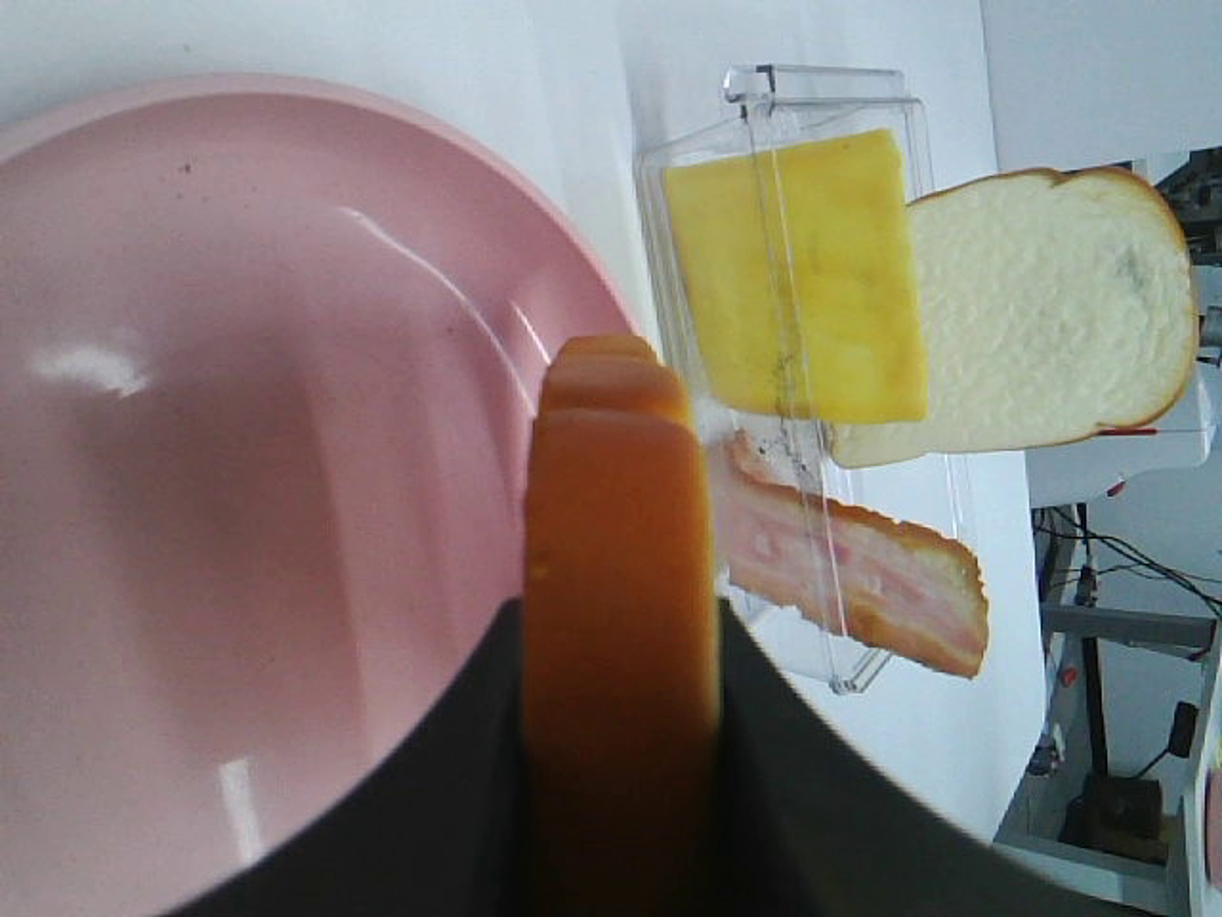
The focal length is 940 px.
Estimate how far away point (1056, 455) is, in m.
1.683
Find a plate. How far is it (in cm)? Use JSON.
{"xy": [287, 304], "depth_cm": 19.5}
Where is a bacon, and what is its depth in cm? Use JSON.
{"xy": [909, 583], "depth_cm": 27.6}
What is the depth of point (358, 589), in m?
0.208
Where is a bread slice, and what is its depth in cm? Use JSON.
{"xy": [1058, 314], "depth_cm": 34.4}
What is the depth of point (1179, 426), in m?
1.564
